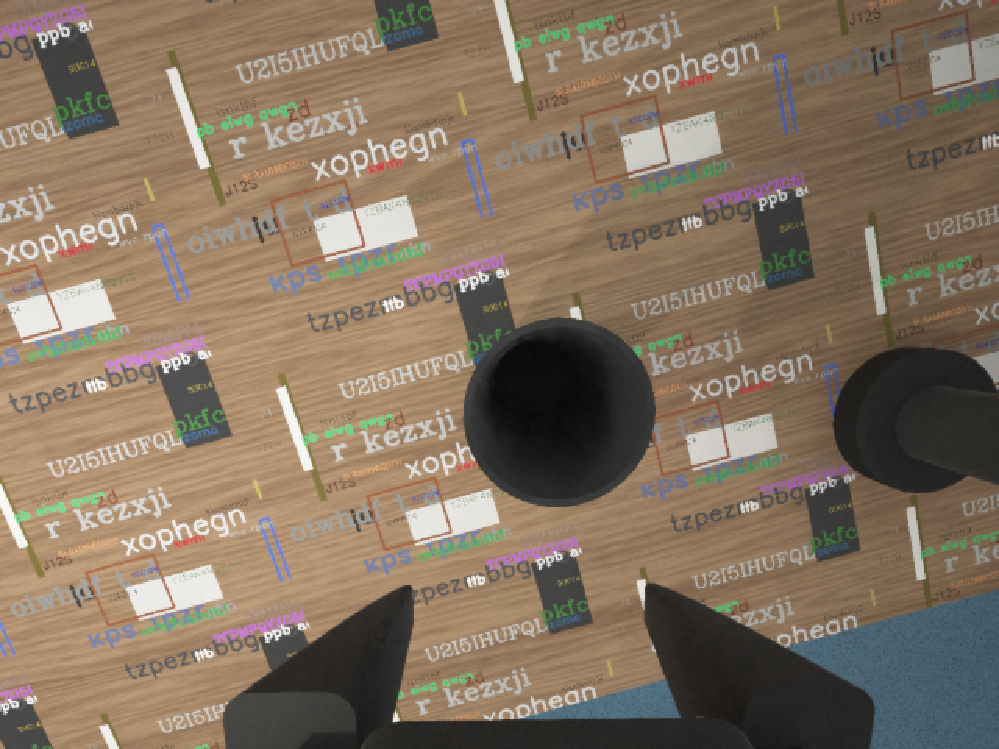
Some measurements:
For a straight-on approach to pixel (x=924, y=170), shift the end effector 24.8 cm right and 18.2 cm up.
To be in line with the cup, the fingertips should slide 2.6 cm right.
For the TCP to aim directly at pixel (x=937, y=16), the required in-plane correction is 24.4 cm right and 26.7 cm up.
The remaining forward travel before the fingers are even with the cup is 10.8 cm.
The approach-axis offset between the TCP and pixel (x=924, y=170) is 13.7 cm.
